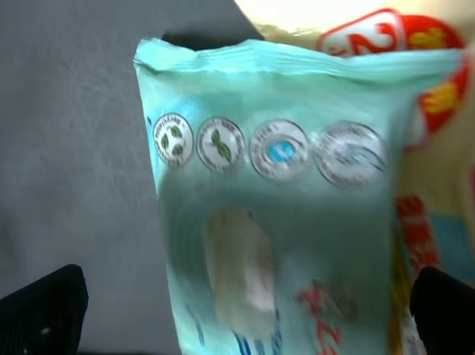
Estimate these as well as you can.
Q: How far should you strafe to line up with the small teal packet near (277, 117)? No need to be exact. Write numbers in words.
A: Nine millimetres to the right.
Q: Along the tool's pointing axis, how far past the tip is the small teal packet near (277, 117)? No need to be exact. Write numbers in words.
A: Twelve millimetres.
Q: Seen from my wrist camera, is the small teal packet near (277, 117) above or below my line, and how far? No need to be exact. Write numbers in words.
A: Forty-five millimetres up.
